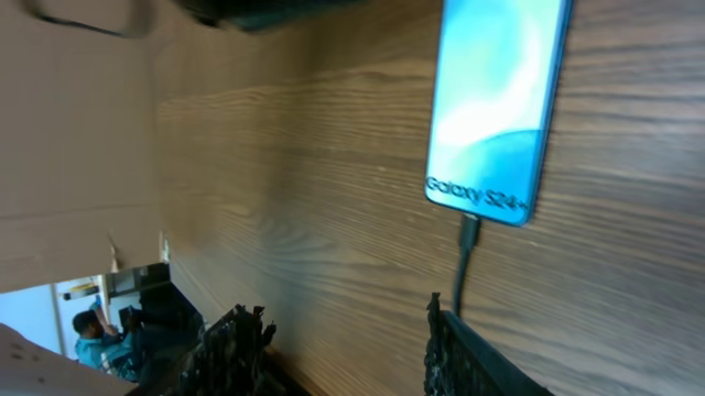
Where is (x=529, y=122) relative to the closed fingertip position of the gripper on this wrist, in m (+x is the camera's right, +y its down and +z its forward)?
(0.100, -0.076, 0.103)

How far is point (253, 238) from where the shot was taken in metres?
0.493

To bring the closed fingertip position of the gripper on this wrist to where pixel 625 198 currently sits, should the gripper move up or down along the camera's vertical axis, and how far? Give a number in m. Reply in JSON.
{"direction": "up", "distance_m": 0.034}

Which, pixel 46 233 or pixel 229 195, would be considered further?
pixel 46 233

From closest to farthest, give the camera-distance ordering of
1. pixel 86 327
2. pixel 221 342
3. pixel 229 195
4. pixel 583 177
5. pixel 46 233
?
pixel 221 342 < pixel 583 177 < pixel 229 195 < pixel 46 233 < pixel 86 327

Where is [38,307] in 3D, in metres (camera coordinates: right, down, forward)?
(-2.677, 0.956, 3.047)

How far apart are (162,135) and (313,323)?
1.935 ft

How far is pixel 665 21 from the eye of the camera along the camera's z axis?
0.158 m

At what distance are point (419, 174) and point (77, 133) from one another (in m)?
0.756

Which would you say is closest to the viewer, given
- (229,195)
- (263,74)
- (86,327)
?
(263,74)

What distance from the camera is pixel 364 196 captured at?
1.041 ft

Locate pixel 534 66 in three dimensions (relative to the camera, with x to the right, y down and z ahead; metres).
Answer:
(0.100, -0.070, 0.192)

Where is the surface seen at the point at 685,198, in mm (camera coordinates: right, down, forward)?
(151, 1, 160)

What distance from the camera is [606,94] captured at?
0.580ft

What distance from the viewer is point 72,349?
320.8 centimetres

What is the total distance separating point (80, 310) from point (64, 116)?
10.914ft

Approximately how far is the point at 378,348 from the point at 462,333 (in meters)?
0.273

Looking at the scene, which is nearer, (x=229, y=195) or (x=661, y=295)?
(x=661, y=295)

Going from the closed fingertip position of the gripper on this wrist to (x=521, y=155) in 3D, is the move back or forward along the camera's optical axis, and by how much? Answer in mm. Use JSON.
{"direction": "forward", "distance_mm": 108}

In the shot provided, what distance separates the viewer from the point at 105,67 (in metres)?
0.729

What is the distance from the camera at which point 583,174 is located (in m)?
0.188

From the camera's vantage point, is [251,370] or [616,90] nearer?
[251,370]

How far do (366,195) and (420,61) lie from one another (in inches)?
4.66

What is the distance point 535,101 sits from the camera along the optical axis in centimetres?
19.4

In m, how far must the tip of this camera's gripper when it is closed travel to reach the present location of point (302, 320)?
0.349

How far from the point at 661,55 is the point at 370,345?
29.4cm

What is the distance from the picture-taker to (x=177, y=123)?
2.250ft
